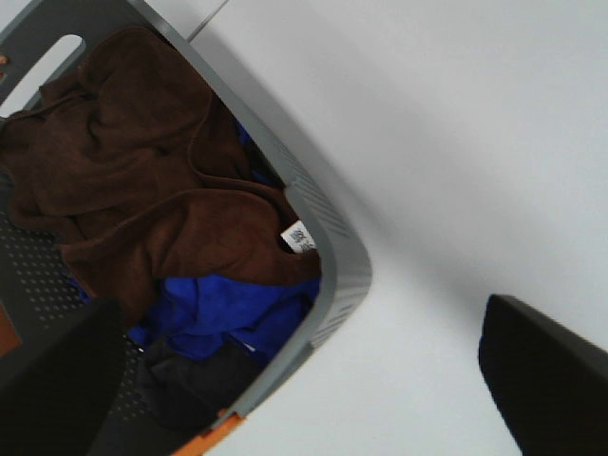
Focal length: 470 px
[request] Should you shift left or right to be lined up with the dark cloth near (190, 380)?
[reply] Left
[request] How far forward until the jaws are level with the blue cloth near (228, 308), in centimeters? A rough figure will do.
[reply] 26 cm
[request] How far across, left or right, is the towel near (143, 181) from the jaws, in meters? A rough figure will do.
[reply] Left 0.15 m
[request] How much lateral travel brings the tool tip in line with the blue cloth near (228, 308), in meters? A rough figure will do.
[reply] Left 0.06 m
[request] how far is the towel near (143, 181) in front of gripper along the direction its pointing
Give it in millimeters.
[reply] 326 mm
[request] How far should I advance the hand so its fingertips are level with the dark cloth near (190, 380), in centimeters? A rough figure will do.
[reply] 24 cm
